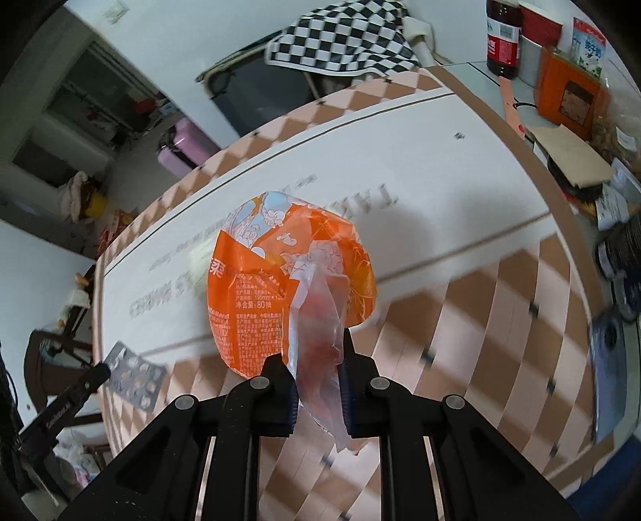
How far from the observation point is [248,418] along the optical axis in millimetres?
60

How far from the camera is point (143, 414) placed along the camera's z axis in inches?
12.09

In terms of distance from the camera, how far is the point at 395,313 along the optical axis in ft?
0.742

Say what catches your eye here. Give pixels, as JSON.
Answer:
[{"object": "orange tissue wrapper", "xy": [289, 277]}, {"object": "orange box", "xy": [569, 96]}]

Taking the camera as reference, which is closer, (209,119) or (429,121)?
(429,121)

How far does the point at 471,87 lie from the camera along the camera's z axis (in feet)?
0.851

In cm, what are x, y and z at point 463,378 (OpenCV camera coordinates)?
(13.5, 9.9, 18.7)

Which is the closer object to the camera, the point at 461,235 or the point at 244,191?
the point at 461,235

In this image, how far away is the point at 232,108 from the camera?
0.826 meters

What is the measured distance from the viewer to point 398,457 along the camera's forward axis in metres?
0.045

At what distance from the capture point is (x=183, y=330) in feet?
1.022

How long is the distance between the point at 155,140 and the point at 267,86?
259.5 centimetres

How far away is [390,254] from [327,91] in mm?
861

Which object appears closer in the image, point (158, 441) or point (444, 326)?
point (158, 441)

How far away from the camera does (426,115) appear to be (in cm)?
27.1

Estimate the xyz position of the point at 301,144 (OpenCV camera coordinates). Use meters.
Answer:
(-0.026, -0.187, 0.326)

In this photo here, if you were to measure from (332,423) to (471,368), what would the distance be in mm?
168

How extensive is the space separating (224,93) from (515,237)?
1061 millimetres
